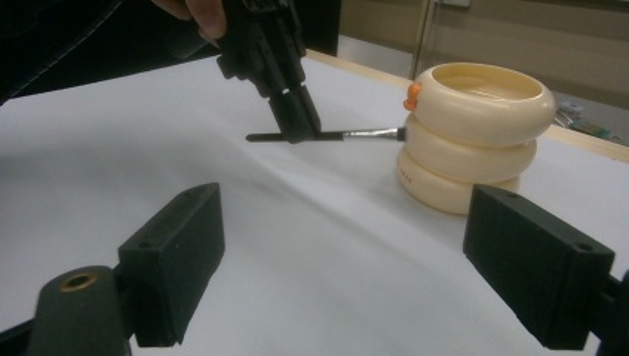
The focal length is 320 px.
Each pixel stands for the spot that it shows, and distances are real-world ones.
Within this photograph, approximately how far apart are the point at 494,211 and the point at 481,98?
156 mm

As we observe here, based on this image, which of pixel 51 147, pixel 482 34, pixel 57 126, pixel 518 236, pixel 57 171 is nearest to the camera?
pixel 518 236

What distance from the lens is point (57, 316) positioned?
4.9 cm

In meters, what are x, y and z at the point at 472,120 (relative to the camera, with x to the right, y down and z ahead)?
(0.106, -0.038, 0.215)

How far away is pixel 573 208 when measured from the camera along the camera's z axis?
28.0 centimetres

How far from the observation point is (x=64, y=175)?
0.303 metres

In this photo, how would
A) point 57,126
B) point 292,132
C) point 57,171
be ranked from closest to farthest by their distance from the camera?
1. point 292,132
2. point 57,171
3. point 57,126

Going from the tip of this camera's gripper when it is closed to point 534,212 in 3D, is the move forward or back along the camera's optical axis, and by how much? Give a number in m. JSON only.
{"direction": "back", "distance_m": 0.033}

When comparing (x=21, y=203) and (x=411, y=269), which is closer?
(x=411, y=269)

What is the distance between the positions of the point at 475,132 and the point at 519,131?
2.9 centimetres

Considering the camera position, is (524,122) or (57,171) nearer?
(524,122)

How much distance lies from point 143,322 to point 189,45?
25.0 centimetres

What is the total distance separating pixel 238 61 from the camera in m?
0.215

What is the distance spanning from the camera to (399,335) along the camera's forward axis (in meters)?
0.188

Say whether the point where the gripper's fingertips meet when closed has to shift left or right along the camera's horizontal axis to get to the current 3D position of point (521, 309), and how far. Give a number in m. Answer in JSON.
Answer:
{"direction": "right", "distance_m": 0.042}

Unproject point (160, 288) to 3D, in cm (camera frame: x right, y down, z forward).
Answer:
(-3.0, 2.2, 6.3)

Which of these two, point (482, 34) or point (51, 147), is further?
point (482, 34)

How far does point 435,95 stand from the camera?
0.231 metres

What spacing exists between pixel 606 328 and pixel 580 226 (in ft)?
0.841

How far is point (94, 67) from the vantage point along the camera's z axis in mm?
823

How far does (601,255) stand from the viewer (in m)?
0.064

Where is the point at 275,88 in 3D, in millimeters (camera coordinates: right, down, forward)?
(-28, -63, 228)

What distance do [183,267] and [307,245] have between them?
0.577ft

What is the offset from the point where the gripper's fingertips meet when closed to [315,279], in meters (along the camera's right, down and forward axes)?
(-0.008, 0.062, 0.106)

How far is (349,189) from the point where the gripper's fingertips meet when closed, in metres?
0.184

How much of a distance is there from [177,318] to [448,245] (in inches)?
8.65

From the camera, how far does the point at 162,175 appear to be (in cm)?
30.6
